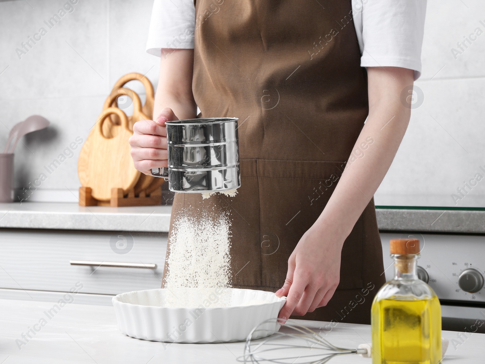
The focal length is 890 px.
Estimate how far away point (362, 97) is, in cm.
159.9
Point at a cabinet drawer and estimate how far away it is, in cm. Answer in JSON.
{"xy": [66, 247], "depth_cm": 203.0}
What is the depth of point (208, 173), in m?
1.331
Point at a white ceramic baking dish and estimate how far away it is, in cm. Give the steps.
Location: (196, 313)
Opposite edges: (117, 314), (278, 312)
Apparent size = √((278 − 117)² + (314 − 312)²) = 161 px
True size ≈ 23.0 cm
Depth = focal length × true size ÷ apparent size = 890 × 23.0 ÷ 161 = 127.1 cm
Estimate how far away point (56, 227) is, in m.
2.014
